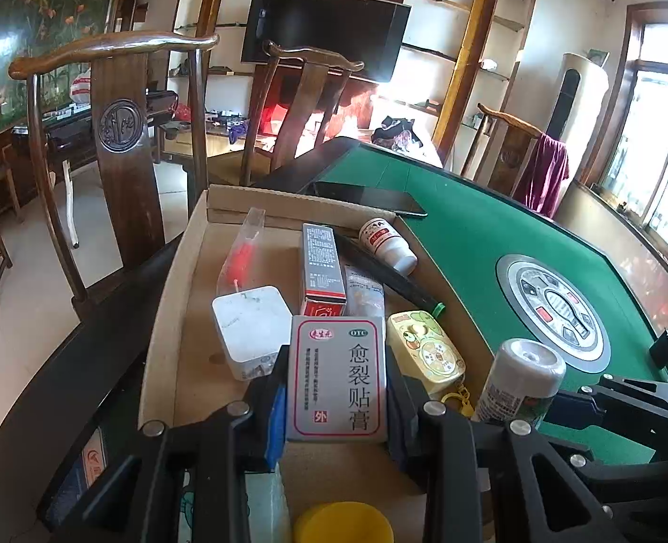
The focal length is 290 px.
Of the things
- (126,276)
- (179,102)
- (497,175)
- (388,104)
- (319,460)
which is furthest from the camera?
(179,102)

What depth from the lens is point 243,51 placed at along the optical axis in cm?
183.0

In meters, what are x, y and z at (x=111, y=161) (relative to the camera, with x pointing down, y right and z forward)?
(-0.212, -0.427, 0.410)

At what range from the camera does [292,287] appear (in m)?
0.230

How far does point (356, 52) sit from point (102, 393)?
2.314m

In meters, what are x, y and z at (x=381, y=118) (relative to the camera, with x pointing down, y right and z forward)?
(-1.198, 0.369, 2.038)

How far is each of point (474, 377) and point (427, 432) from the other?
13.8cm

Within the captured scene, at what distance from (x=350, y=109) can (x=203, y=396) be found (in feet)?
7.685

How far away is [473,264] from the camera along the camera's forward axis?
34.7 centimetres

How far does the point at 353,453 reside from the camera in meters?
0.140

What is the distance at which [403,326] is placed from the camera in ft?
0.654

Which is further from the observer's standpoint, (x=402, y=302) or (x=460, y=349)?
(x=402, y=302)

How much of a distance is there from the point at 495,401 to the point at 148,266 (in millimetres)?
269

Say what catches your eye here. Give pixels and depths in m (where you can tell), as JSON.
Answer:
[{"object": "yellow toy", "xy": [427, 351], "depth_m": 0.187}, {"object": "flat grey medicine box", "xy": [337, 377], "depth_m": 0.094}, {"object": "small white bottle", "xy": [388, 245], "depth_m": 0.265}, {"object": "cardboard tray", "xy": [173, 335], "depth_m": 0.154}, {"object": "yellow disc", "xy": [344, 536]}, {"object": "white case", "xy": [251, 325], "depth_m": 0.164}]

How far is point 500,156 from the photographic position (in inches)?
45.01

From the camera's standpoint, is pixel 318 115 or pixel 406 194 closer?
pixel 406 194

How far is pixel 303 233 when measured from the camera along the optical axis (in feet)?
0.796

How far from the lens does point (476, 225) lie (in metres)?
0.454
